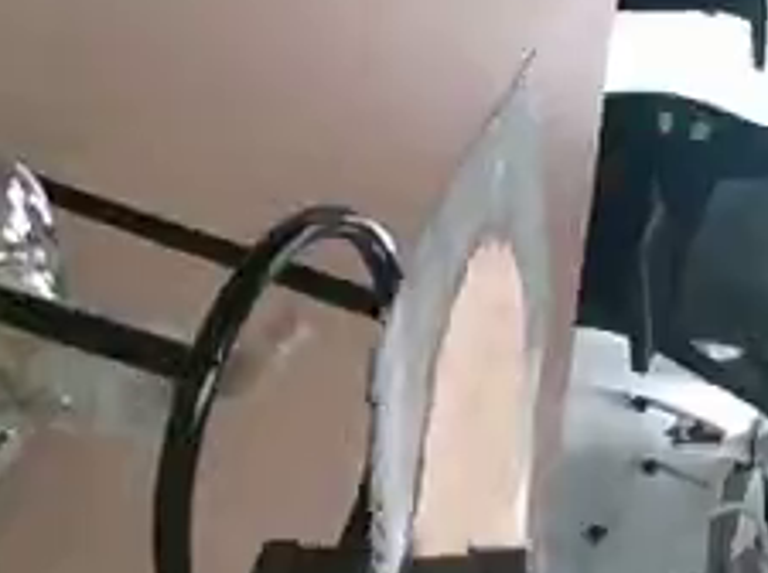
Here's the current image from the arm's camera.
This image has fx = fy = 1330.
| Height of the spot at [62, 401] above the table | 3.3 inches. |
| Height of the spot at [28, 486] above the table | 0.0 inches. |
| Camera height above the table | 8.9 inches. |
